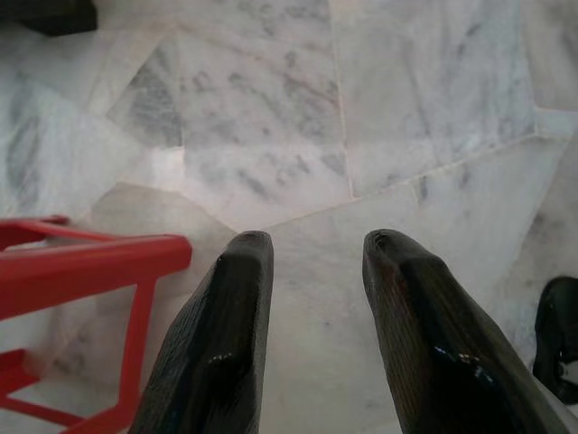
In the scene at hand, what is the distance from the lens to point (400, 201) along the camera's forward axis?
2.168ft

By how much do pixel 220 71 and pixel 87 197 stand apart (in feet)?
1.27

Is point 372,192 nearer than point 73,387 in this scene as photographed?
Yes

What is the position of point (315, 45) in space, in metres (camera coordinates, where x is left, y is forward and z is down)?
(-0.051, 0.706, -0.333)

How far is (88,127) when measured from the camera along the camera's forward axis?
795 mm

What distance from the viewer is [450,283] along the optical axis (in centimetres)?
6.9

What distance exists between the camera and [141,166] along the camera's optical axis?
75.7cm

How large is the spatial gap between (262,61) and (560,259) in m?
0.65

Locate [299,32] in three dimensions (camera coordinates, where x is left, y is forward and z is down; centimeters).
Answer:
(-2.0, 71.3, -36.3)

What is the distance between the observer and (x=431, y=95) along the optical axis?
0.67 metres

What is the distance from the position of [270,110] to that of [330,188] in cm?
19.4

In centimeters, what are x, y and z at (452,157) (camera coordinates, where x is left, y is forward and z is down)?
(-29.4, 65.4, -10.7)

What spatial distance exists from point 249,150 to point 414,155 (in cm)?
31.1

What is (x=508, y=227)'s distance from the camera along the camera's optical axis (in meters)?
0.63

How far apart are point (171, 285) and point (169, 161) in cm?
25.1

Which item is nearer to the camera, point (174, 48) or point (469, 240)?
point (469, 240)

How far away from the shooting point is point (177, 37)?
76.4 centimetres

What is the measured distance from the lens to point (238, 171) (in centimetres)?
71.6

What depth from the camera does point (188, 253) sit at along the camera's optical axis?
71.1 centimetres

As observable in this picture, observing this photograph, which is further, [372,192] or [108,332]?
[108,332]

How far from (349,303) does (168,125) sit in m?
0.51
